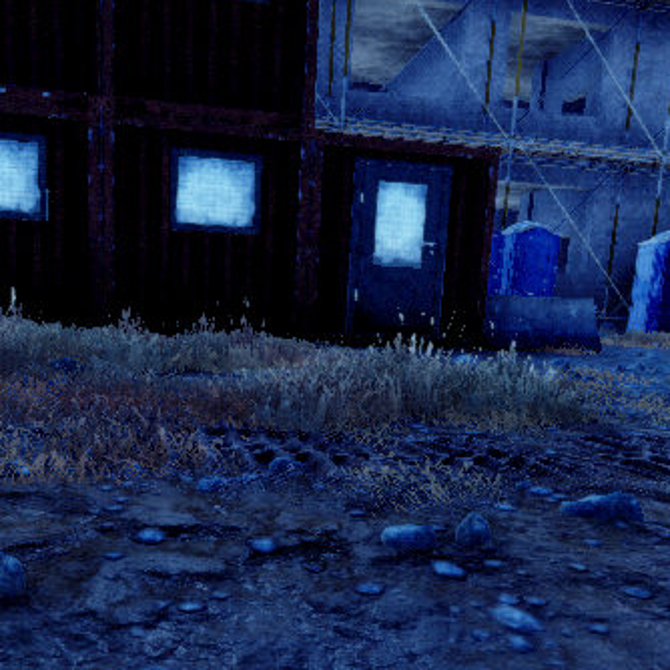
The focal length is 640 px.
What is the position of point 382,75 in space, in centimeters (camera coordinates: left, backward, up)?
(-156, -2353, 890)

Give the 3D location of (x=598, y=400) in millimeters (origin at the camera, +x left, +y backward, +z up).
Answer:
(-1930, -4805, -507)

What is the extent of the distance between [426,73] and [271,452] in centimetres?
2012

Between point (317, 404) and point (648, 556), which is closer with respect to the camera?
point (648, 556)

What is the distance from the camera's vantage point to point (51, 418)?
9.36ft

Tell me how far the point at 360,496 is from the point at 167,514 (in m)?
0.66

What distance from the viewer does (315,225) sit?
26.6 feet

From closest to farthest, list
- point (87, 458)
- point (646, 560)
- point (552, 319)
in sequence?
point (646, 560), point (87, 458), point (552, 319)

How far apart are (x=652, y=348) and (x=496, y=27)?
974cm

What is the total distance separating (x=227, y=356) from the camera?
5.55 m

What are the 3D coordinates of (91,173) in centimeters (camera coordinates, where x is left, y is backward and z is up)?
(281, -745, 181)

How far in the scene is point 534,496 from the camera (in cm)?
230

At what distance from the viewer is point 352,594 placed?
1438 mm

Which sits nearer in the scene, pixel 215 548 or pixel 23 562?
pixel 23 562

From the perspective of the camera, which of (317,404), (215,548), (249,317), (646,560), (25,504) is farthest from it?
(249,317)

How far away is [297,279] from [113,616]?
6949 millimetres

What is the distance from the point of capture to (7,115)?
725 centimetres

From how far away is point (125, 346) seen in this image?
4986 mm

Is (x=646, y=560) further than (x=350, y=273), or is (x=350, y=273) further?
(x=350, y=273)

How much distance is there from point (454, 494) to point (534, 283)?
1309 centimetres

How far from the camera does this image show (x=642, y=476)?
8.79 ft

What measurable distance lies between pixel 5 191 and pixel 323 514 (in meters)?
6.86

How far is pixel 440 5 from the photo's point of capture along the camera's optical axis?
1676 cm
